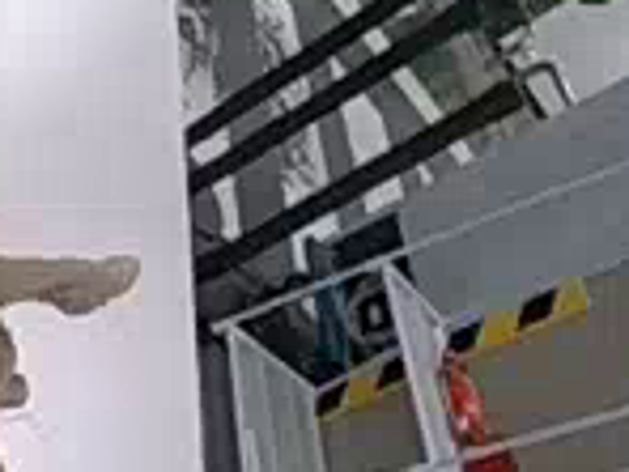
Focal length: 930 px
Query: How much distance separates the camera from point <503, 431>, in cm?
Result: 220.8 cm
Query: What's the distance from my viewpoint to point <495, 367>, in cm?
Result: 232.0 cm
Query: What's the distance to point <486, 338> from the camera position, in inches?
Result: 93.6 in
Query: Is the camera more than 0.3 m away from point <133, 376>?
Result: Yes
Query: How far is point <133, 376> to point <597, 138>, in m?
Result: 2.305 m
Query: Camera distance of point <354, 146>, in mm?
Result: 4486 mm
